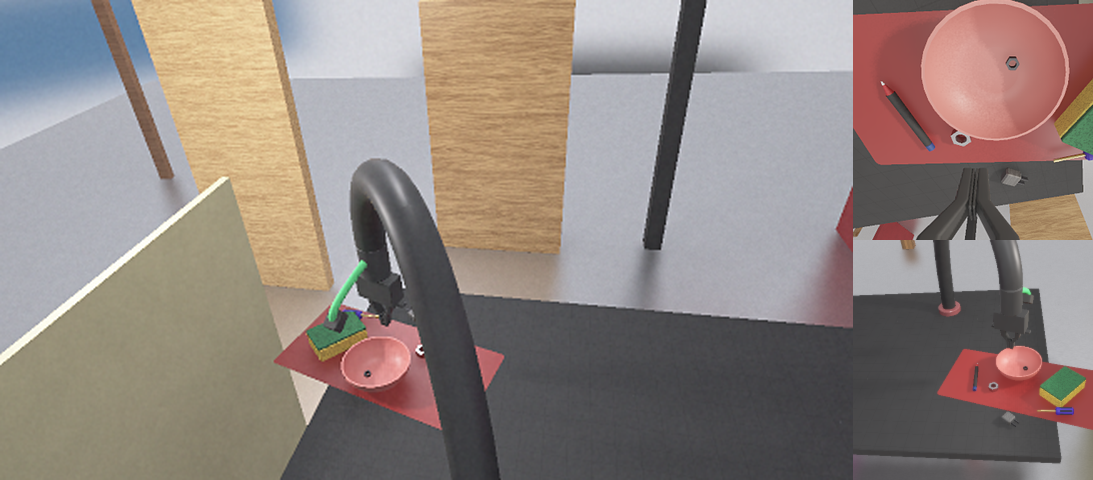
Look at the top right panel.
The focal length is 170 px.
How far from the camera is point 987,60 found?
19.1 cm

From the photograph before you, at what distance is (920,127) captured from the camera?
0.256 m

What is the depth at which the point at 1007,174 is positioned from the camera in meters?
0.282

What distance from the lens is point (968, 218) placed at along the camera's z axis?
1.783 metres

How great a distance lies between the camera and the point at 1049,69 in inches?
6.71

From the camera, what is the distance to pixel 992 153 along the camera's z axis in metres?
0.278

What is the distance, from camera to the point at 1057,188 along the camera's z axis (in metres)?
0.316

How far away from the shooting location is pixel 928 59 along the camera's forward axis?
163mm

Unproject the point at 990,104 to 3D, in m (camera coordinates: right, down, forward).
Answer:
(0.023, -0.020, 0.218)

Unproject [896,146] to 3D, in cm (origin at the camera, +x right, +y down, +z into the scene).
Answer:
(-11.7, 4.3, 29.1)

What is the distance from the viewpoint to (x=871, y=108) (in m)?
0.252

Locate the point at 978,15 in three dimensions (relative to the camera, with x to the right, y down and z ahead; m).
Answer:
(0.006, -0.090, 0.151)
